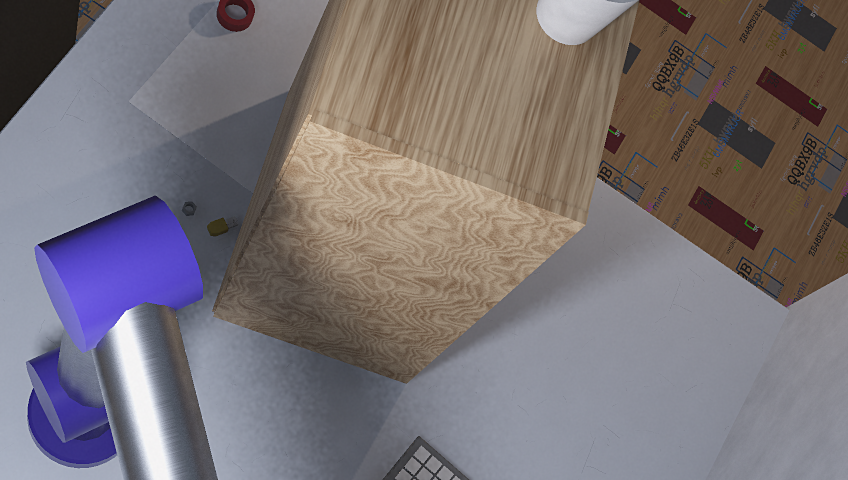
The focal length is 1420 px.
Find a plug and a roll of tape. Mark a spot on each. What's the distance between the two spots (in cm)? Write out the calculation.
Plug: pixel (221, 226), depth ≈ 179.2 cm
Roll of tape: pixel (232, 22), depth ≈ 188.2 cm
Difference in the image plane ≈ 27.1 cm
Depth difference = 188.2 - 179.2 = 9.0 cm
Straight-line distance = √(difference in the image plane² + depth difference²) = √(27.1² + 9.0²) = 28.6 cm
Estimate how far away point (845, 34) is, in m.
3.099
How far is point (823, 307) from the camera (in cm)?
187.4
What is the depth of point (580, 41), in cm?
130.3
